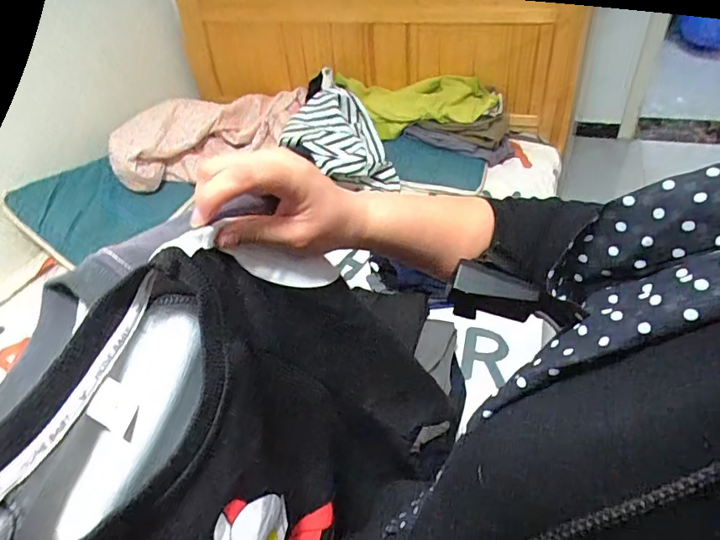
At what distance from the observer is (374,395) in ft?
1.429

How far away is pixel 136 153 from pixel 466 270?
49.31 inches

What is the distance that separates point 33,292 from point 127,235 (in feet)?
0.922

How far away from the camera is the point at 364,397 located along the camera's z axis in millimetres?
430

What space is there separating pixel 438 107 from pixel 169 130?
0.781 metres

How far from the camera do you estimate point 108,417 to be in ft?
0.780

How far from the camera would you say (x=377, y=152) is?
4.714ft

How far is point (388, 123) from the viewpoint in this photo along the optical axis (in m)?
1.366

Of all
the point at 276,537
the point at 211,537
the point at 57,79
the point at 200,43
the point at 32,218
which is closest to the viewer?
the point at 211,537

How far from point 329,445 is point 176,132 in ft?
3.980

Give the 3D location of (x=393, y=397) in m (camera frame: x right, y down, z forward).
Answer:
(0.031, 0.117, 0.446)

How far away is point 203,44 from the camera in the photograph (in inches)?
65.75

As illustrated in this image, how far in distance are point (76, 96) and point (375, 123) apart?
966 mm

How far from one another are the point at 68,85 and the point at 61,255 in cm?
55.8

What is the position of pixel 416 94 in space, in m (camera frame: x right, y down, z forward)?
(0.144, -0.448, 1.239)

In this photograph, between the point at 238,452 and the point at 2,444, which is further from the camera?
the point at 238,452

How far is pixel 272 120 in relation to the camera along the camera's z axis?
4.818 ft

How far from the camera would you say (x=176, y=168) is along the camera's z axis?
1.437 m

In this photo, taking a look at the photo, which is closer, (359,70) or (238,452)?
(238,452)

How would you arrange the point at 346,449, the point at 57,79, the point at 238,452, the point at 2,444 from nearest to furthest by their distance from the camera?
the point at 2,444 → the point at 238,452 → the point at 346,449 → the point at 57,79

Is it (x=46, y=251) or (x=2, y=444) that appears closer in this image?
(x=2, y=444)

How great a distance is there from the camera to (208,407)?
265 millimetres

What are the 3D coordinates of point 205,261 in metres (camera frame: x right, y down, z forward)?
(-0.087, -0.005, 0.274)
